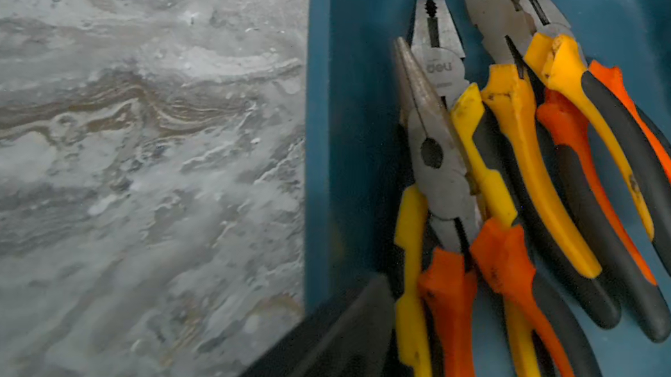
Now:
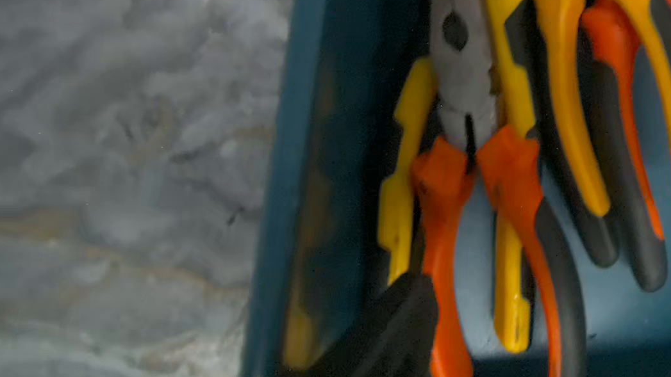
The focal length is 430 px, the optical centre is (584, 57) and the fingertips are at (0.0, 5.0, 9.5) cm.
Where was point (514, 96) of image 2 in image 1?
[493, 194]
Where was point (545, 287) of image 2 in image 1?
[557, 351]
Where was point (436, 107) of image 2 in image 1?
[428, 221]
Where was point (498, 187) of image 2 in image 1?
[495, 273]
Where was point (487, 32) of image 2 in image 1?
[458, 145]
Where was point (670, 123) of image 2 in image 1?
[624, 174]
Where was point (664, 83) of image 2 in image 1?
[609, 141]
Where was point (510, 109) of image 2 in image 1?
[491, 205]
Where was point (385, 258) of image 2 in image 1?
[410, 376]
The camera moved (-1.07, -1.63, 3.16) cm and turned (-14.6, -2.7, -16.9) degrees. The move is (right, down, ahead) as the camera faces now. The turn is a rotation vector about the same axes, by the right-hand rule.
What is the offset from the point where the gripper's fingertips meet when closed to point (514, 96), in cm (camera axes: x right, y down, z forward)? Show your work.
Same point in image 1: (493, 194)
Lens distortion: small, but non-square pixels can throw off triangulation
Depth by eye ≈ 14.3 cm
Right of the camera = (x - centre x) × depth / focal length = (514 - 584) × 14.3 / 430 = -2.3 cm
Down from the camera = (y - centre y) × depth / focal length = (96 - 57) × 14.3 / 430 = 1.3 cm
From the fingertips = (right, down, depth) - fingertips = (-2.3, 1.3, 14.3) - (0.0, 5.0, 9.5) = (-2.3, -3.7, 4.8) cm
Is that point where the fingertips would close? no
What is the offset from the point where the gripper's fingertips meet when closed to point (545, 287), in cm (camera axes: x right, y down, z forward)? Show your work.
Same point in image 1: (557, 351)
Lens distortion: small
Without the rotation = (557, 351) rotated by (14.6, 2.7, 16.9) degrees = (520, 197)
Disparity in y = 197 - 287 = -90 px
Pixels from centre = 197 - 57 = 140 px
Depth = (focal length × move down - pixels from centre × move ahead) / disparity = (430 × (-1.63) - 140 × 3.16) / (-90) = (-700.9 - 442.4) / (-90) = -1143.3 / (-90) = 12.7 cm
Right of the camera ≈ -1.2 cm
Down from the camera ≈ 6.4 cm
From the fingertips = (right, down, depth) - fingertips = (-1.2, 6.4, 12.7) - (0.0, 5.0, 9.5) = (-1.2, 1.4, 3.2) cm
Is that point where the fingertips would close? no
